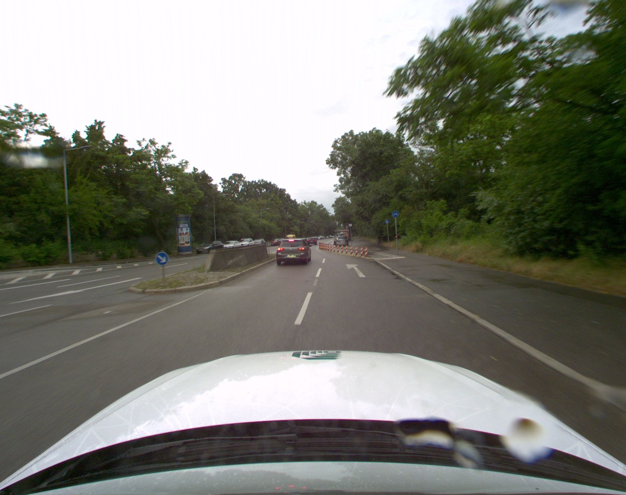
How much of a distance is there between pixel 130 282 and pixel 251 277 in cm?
454

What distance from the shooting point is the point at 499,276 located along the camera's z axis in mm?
9479

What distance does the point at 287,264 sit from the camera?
16586mm

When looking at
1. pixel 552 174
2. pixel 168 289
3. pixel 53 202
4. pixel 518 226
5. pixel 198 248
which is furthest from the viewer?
pixel 198 248

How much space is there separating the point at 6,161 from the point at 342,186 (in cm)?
4808

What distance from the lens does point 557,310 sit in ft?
18.2

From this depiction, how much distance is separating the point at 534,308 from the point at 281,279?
25.2 feet

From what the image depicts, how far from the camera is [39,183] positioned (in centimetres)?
2037

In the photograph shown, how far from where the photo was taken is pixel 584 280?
24.0 feet

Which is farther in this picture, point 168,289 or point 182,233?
point 182,233

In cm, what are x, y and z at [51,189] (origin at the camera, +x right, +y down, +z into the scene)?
(-1899, -413, 2157)

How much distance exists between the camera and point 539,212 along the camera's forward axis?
996 cm

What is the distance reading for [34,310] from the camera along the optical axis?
685cm

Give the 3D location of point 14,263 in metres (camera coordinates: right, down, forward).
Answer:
(-18.26, 0.93, 18.35)

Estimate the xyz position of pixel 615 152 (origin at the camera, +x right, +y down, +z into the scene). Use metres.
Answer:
(5.41, -1.68, 5.31)

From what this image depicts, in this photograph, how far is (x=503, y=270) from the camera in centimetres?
1044

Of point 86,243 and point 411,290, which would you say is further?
point 86,243

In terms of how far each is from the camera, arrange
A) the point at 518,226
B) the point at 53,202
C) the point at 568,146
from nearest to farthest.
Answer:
the point at 568,146 < the point at 518,226 < the point at 53,202

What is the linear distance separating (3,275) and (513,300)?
21024 mm

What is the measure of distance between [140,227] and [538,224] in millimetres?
30809

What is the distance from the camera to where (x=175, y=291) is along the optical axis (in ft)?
29.4

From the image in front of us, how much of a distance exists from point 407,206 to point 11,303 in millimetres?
29832

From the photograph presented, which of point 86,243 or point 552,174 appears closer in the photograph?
point 552,174
